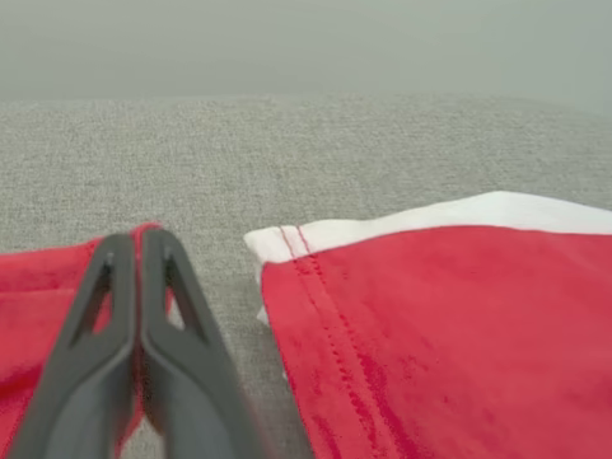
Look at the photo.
In this photo, of the surface at (x=351, y=104) and the surface at (x=503, y=57), the one closer to the camera is the surface at (x=351, y=104).
The real-world distance between the surface at (x=503, y=57) and the surface at (x=27, y=92) is approximately 46.9 centimeters.
From the camera, the surface at (x=27, y=92) is more distant than the surface at (x=159, y=137) by 28.1 centimeters.
